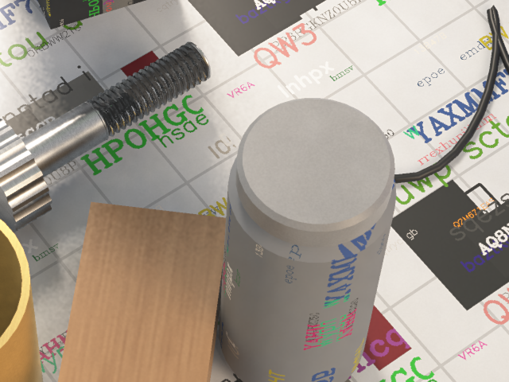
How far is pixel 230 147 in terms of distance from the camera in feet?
2.702

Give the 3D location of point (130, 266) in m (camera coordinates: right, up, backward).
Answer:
(-0.051, -0.031, -0.744)

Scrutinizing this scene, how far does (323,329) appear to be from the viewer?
0.699 metres

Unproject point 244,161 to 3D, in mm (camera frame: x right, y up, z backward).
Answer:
(-4, 11, -649)

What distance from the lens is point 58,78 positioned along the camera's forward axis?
839 mm

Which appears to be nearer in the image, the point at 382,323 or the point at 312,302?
the point at 312,302

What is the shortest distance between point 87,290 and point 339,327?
10.8 centimetres

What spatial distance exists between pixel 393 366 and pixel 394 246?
0.195 ft

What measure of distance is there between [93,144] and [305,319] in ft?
0.505

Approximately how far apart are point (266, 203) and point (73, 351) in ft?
0.418

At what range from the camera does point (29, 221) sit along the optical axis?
777mm

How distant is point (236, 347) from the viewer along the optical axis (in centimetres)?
73.7

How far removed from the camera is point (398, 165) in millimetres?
823

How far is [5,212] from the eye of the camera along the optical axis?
2.540 ft

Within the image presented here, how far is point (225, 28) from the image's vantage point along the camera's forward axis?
0.859 metres

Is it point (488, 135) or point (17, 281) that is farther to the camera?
point (488, 135)

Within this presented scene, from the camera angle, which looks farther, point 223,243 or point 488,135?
point 488,135
